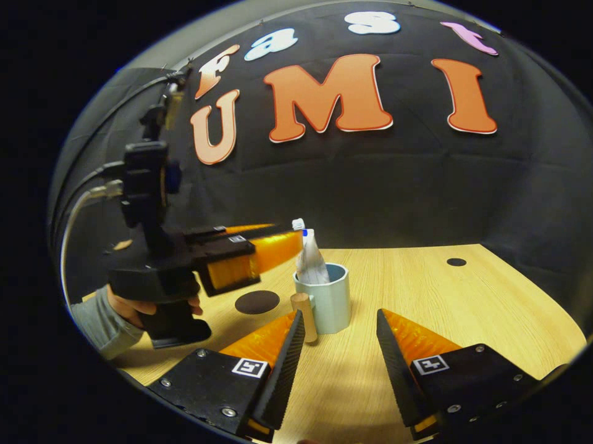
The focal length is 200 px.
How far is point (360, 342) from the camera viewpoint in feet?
0.649

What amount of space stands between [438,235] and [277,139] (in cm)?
58.0

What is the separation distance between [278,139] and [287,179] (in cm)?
14.3

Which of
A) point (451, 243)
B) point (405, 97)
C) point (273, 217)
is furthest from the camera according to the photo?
point (273, 217)

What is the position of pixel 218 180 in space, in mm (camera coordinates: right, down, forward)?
(-305, -178, 708)

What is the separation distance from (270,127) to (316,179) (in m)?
0.235

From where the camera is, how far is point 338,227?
1.943 feet

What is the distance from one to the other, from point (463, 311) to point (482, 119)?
52.9cm

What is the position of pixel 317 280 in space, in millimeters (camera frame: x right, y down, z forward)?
(23, 78, 225)

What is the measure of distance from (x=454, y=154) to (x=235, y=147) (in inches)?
26.15

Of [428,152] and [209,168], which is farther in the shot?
[209,168]

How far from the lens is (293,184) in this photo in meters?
0.592

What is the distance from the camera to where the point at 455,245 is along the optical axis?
45.1 cm

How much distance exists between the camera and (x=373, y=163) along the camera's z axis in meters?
0.470

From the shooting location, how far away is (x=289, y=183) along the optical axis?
1.957 ft

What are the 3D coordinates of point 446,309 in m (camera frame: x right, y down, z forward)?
(0.218, 0.151, 0.206)

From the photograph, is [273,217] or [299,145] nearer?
[299,145]

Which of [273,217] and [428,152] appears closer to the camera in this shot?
[428,152]

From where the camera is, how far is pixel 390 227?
0.524 meters

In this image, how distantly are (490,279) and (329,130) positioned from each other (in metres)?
0.558

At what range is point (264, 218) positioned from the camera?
690 millimetres

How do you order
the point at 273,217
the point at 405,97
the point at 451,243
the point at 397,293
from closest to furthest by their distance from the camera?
the point at 397,293, the point at 405,97, the point at 451,243, the point at 273,217

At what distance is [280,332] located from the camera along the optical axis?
0.113 m
